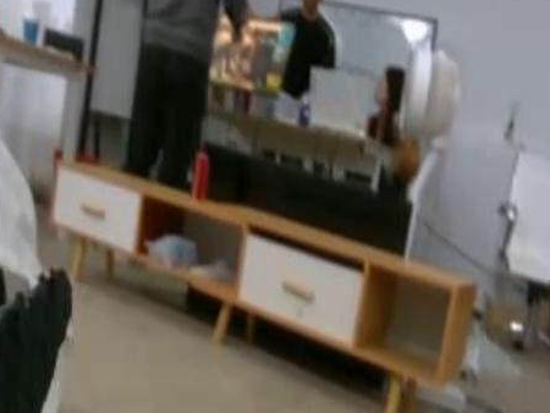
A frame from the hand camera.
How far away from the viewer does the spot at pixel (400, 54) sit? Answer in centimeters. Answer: The depth is 489.1 cm.
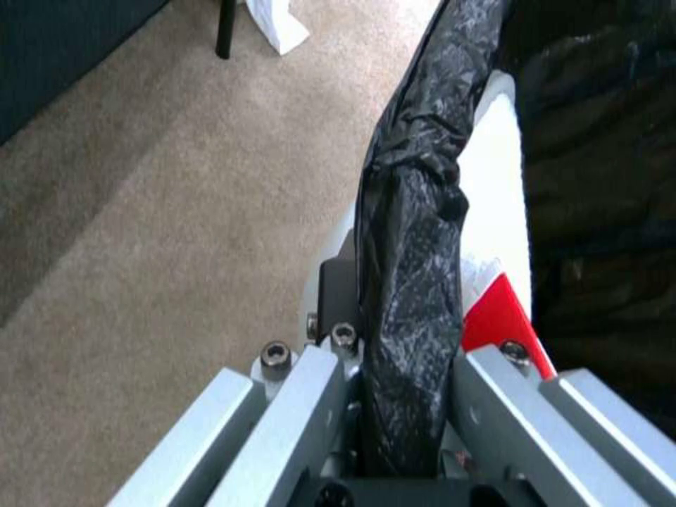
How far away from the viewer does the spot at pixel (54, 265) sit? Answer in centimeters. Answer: The depth is 40.2 cm.
